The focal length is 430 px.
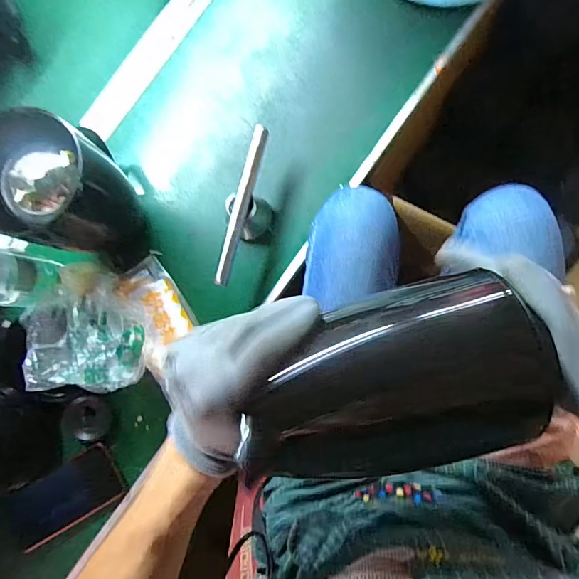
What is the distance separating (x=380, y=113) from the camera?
23.85 inches

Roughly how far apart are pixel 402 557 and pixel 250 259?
392 millimetres

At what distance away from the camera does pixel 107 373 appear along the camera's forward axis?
1.613 feet

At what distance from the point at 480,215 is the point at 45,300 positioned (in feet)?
1.757

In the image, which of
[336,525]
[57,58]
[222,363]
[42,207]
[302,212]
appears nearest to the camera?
[222,363]

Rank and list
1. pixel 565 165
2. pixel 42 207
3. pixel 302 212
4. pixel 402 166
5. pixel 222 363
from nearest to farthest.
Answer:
pixel 222 363 → pixel 42 207 → pixel 302 212 → pixel 565 165 → pixel 402 166

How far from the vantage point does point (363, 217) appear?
47.4 centimetres

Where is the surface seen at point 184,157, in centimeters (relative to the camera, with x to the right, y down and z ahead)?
(-14.5, -18.5, 61.8)

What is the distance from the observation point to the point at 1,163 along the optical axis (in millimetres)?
464

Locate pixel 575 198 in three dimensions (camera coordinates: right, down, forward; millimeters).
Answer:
(608, -195, 872)

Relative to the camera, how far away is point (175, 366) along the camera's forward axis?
274mm

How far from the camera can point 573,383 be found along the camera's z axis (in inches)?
9.78

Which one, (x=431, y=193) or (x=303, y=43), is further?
(x=431, y=193)

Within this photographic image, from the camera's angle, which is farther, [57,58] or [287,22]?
[57,58]

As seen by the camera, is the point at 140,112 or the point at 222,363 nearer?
the point at 222,363

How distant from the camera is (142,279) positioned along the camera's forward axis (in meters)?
0.583

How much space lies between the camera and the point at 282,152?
0.608 m

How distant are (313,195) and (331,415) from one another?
344mm

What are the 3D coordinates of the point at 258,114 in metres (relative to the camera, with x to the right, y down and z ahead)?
(-0.042, -0.247, 0.615)

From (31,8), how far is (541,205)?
77.1 cm

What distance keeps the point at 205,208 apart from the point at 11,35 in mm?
398

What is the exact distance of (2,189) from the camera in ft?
1.532

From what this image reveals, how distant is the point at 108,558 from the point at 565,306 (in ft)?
1.166
